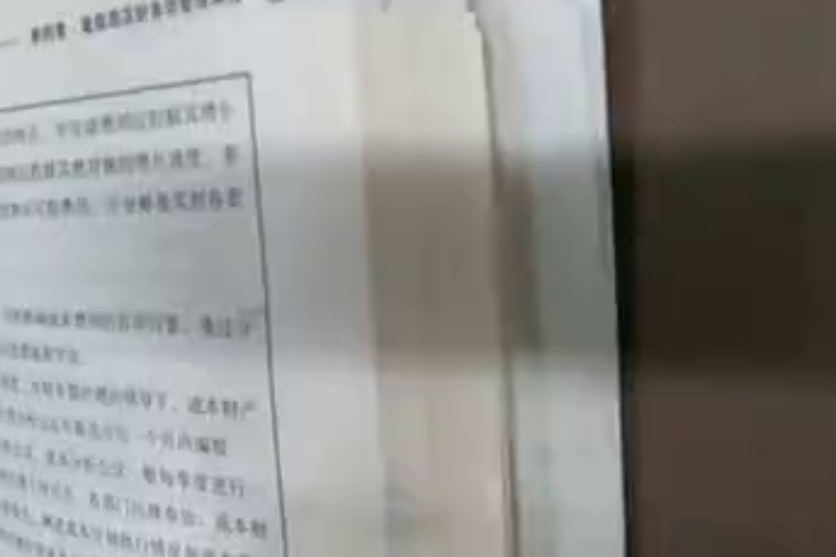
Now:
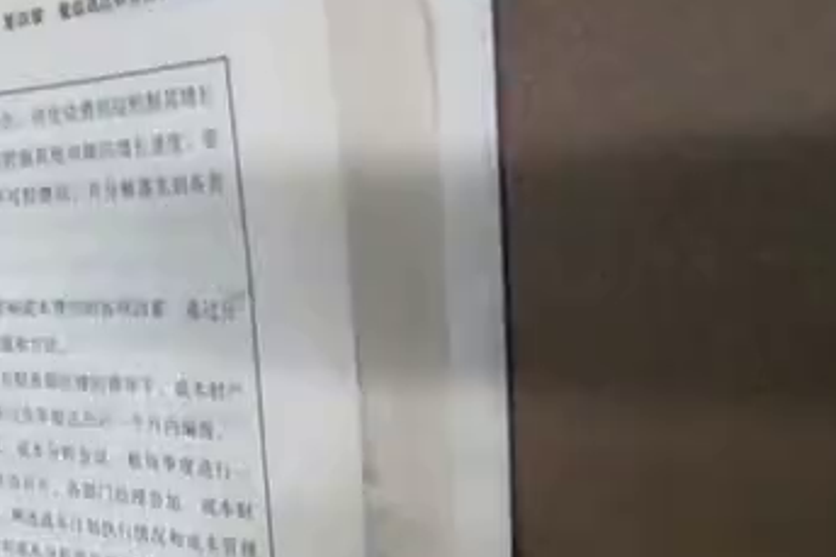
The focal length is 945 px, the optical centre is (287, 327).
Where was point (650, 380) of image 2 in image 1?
[754, 366]
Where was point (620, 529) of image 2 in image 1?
[724, 505]
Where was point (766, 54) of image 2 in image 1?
out of view
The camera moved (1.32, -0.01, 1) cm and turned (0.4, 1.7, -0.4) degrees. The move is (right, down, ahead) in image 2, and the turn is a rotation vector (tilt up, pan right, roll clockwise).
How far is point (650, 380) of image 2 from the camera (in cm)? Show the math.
Same point in image 1: (754, 366)
Lens distortion: small
Corrected for the turn = (754, 366) rotated by (-0.4, -1.7, 0.4) degrees = (719, 375)
Shift in x = 719 - 650 = 69 px
Pixels from centre = 719 - 287 = 432 px
Depth = (focal length · move right - pixels from centre · move ahead) / shift = (945 · 1.32 - 432 · 1) / 69 = (1247.4 - 432) / 69 = 815.4 / 69 = 11.8 cm
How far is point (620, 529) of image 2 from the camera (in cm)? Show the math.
Same point in image 1: (724, 505)
Lens distortion: small
Corrected for the turn = (724, 505) rotated by (-0.4, -1.7, 0.4) degrees = (690, 512)
Shift in x = 690 - 620 = 70 px
Pixels from centre = 690 - 287 = 403 px
Depth = (focal length · move right - pixels from centre · move ahead) / shift = (945 · 1.32 - 403 · 1) / 70 = (1247.4 - 403) / 70 = 844.4 / 70 = 12.1 cm
